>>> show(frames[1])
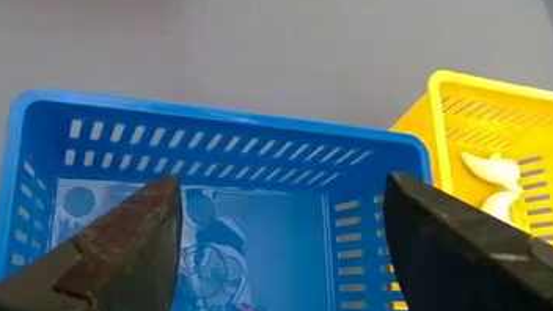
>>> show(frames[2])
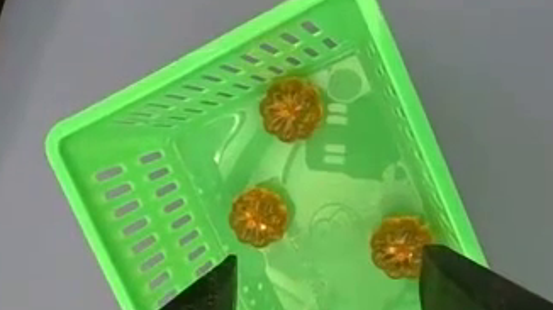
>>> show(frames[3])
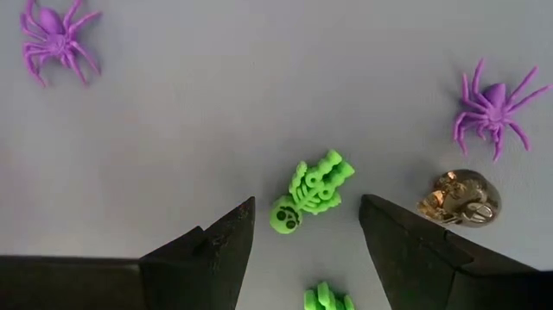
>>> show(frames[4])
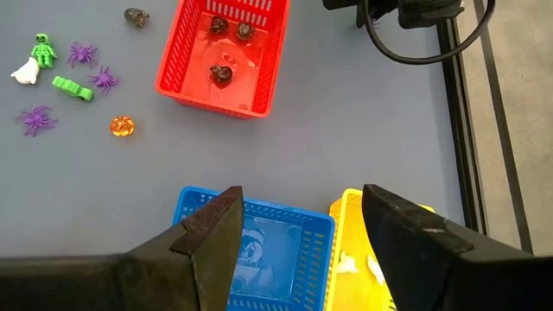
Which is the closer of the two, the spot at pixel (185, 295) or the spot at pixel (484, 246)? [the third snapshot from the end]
spot at pixel (185, 295)
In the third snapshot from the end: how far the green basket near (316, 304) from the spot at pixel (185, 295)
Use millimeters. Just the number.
145
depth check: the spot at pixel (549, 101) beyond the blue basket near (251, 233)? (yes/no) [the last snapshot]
Yes
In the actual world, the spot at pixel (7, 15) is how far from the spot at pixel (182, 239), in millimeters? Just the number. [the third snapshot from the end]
127
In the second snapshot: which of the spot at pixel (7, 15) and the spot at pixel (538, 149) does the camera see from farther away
spot at pixel (7, 15)
